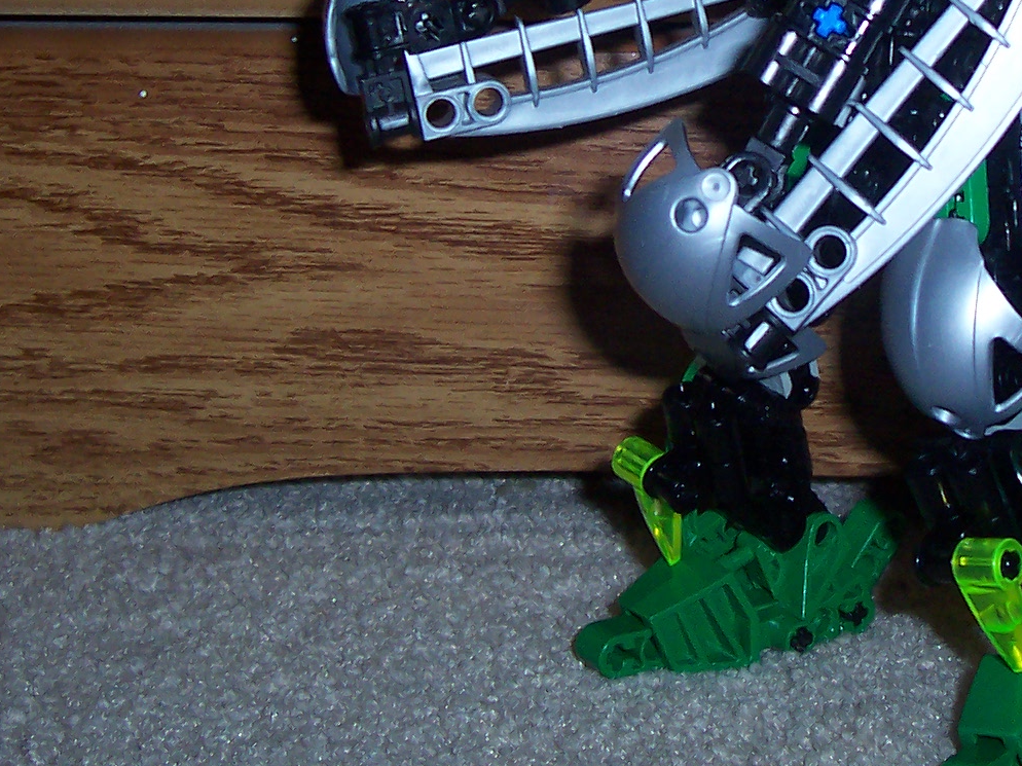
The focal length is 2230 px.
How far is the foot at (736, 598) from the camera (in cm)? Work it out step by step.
Opposite edges: (576, 635), (873, 612)
True span ≈ 5.0 cm
Apparent span = √((873 − 576)² + (635 − 612)²) = 298 px
Distance = focal length × true span ÷ apparent span = 2230 × 5.0 ÷ 298 = 37.4 cm
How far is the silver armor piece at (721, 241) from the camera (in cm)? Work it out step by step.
Opposite edges: (627, 174), (813, 361)
True span ≈ 3.8 cm
Apparent span = √((813 − 627)² + (361 − 174)²) = 264 px
Distance = focal length × true span ÷ apparent span = 2230 × 3.8 ÷ 264 = 32.1 cm
